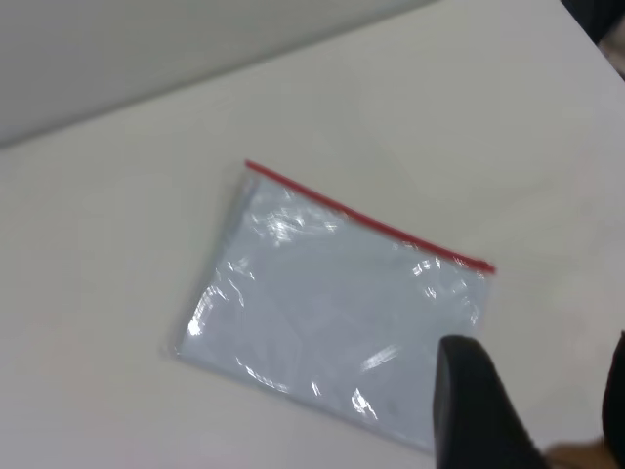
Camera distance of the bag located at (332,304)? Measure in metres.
0.670 m or so.
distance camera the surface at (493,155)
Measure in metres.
Looks like 0.799 m.
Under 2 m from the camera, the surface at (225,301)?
yes
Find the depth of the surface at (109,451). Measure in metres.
The camera is 0.567 m from the surface at (109,451).
